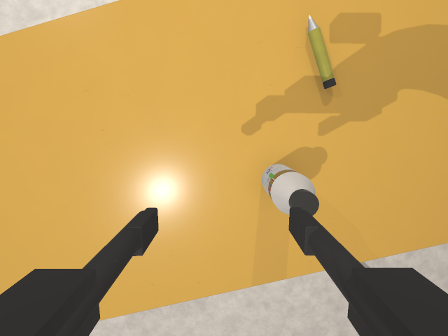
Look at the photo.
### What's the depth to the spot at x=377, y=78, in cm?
About 38.2 cm.

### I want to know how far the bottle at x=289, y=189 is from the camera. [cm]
About 28.2 cm.

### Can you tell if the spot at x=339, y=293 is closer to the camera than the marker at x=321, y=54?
No.

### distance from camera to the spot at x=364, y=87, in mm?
About 384 mm.

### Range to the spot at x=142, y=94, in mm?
About 393 mm.

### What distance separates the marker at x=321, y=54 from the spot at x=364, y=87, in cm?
About 9.3 cm.

